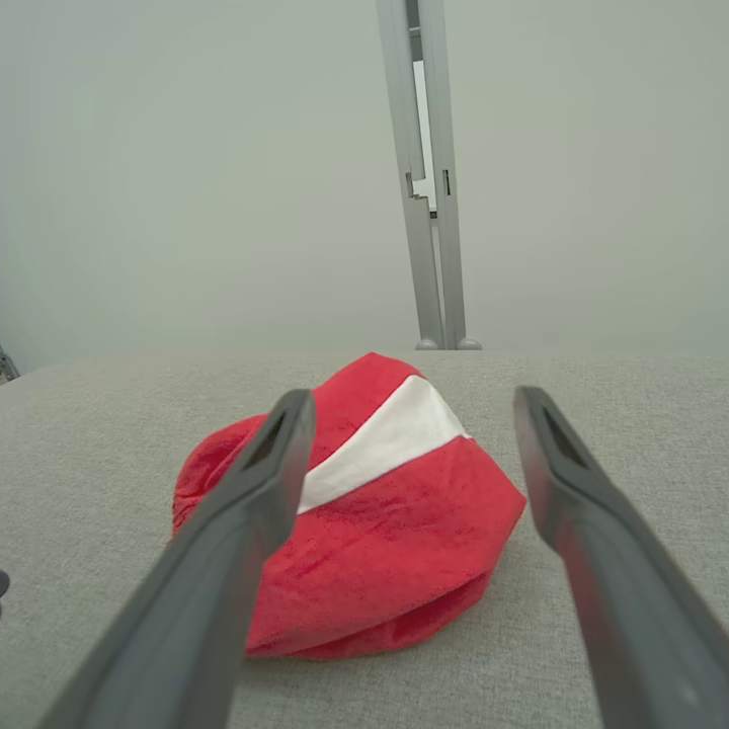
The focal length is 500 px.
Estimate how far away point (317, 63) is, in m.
0.689
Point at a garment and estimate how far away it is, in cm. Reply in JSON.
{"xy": [377, 575], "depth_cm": 19.7}
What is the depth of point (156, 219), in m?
0.874
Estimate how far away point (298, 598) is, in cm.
19.3
